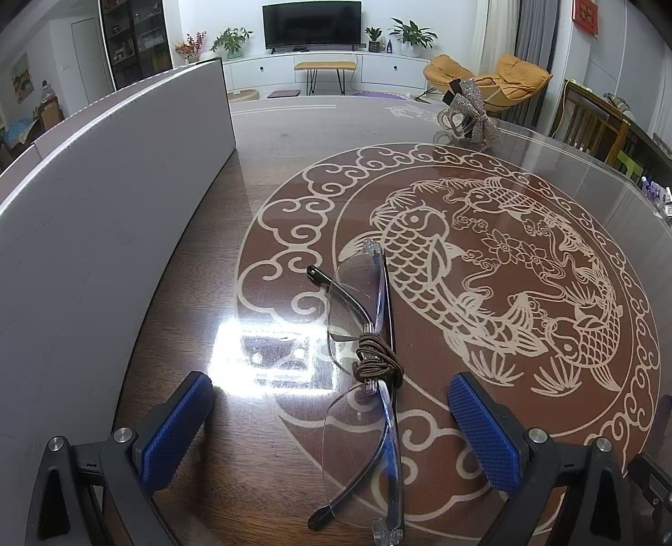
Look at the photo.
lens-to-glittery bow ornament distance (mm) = 264
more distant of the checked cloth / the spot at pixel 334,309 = not visible
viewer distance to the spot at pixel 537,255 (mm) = 173
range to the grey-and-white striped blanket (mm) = not in this picture
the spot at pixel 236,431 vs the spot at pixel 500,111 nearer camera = spot at pixel 236,431
